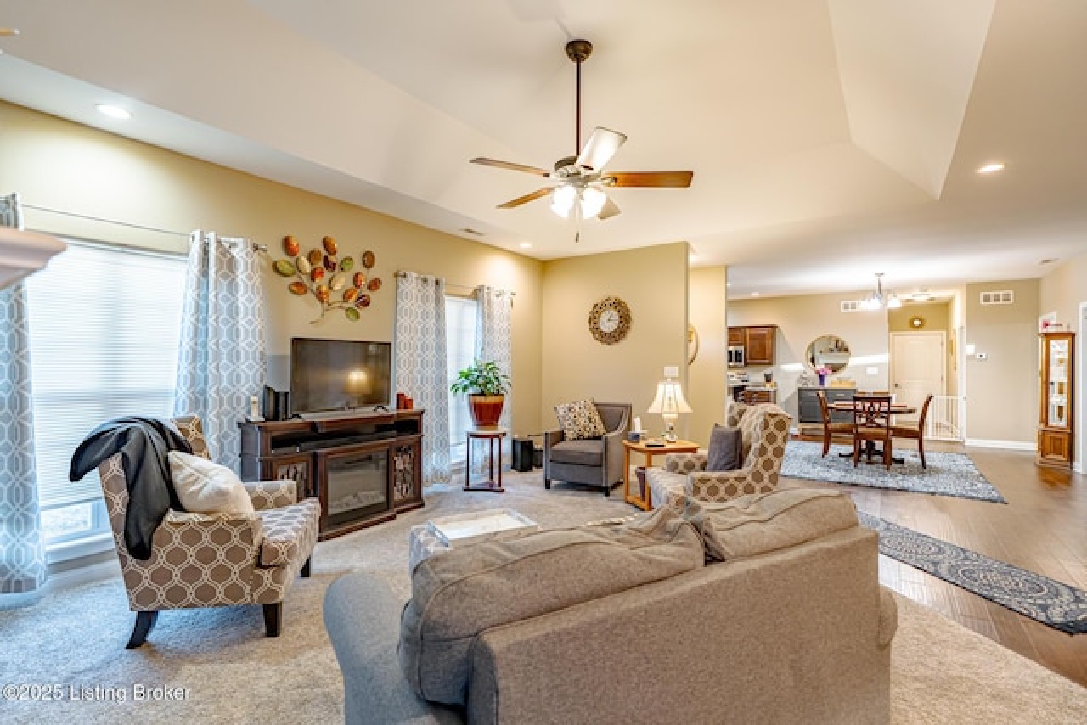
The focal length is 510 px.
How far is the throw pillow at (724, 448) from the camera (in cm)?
387.5
